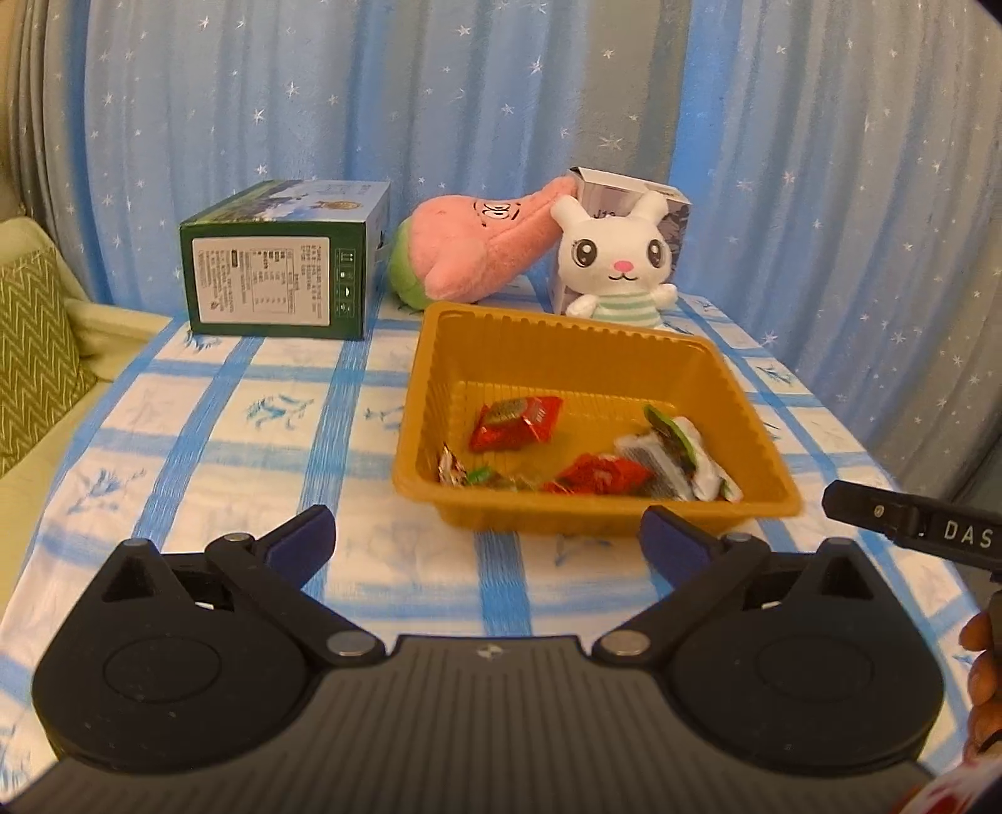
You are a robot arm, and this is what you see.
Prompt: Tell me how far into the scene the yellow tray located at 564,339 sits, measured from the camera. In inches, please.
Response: 16 in.

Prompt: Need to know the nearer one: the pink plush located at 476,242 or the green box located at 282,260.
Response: The green box.

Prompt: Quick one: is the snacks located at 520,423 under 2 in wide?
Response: Yes.

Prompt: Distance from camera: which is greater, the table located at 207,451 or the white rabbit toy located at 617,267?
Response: The white rabbit toy.

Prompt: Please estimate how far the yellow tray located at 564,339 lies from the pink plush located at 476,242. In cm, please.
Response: 17 cm.

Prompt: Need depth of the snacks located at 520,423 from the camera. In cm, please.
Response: 34 cm.

